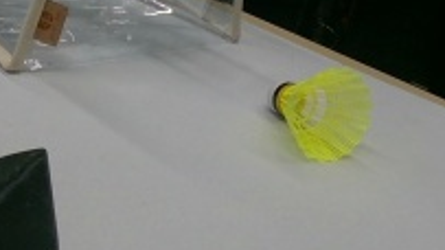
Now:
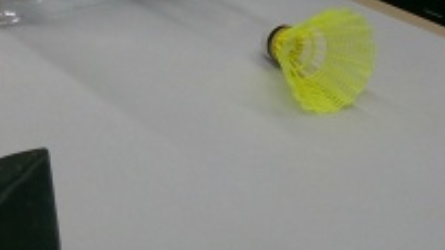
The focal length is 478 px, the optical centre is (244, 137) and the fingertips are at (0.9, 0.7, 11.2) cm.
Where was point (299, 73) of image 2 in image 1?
[301, 125]
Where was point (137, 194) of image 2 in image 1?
[154, 221]
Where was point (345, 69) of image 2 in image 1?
[343, 123]
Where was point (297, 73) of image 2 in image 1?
[299, 125]
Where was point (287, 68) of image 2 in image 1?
[291, 120]
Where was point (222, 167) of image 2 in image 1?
[233, 203]
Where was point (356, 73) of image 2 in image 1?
[353, 127]
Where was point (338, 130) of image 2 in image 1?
[338, 177]
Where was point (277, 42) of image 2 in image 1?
[282, 97]
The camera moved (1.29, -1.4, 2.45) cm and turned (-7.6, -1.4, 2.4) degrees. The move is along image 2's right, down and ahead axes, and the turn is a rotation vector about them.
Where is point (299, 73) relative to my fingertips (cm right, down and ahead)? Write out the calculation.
Match in image 1: (301, 125)
Lens distortion: small
With the camera's turn undone = (301, 125) rotated by (7.6, 1.4, -2.4) degrees = (312, 58)
Parallax in y = 58 - 73 = -15 px
Pixels from centre = 58 - 137 = -79 px
Depth = (focal length · move down - pixels from centre · move ahead) / parallax = (478 · (-1.4) - (-79) · 2.45) / (-15) = (-669.2 - (-193.55)) / (-15) = -475.65 / (-15) = 31.7 cm
Right of the camera = (x - centre x) · depth / focal length = (299 - 244) · 31.7 / 478 = 3.6 cm
Down from the camera = (y - centre y) · depth / focal length = (73 - 137) · 31.7 / 478 = -4.2 cm
Offset = (right, down, depth) - fingertips = (3.6, -4.2, 31.7) - (0.9, 0.7, 11.2) = (2.7, -4.9, 20.5) cm
Between the fingers? no
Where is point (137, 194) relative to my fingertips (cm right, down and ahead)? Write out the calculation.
Match in image 1: (154, 221)
Lens distortion: small
With the camera's turn undone = (154, 221) rotated by (7.6, 1.4, -2.4) degrees = (169, 160)
Parallax in y = 160 - 194 = -34 px
Pixels from centre = 160 - 137 = 23 px
Depth = (focal length · move down - pixels from centre · move ahead) / parallax = (478 · (-1.4) - 23 · 2.45) / (-34) = (-669.2 - 56.35) / (-34) = -725.55 / (-34) = 21.3 cm
Right of the camera = (x - centre x) · depth / focal length = (137 - 244) · 21.3 / 478 = -4.8 cm
Down from the camera = (y - centre y) · depth / focal length = (194 - 137) · 21.3 / 478 = 2.5 cm
Offset = (right, down, depth) - fingertips = (-4.8, 2.5, 21.3) - (0.9, 0.7, 11.2) = (-5.7, 1.8, 10.1) cm
Between the fingers? no
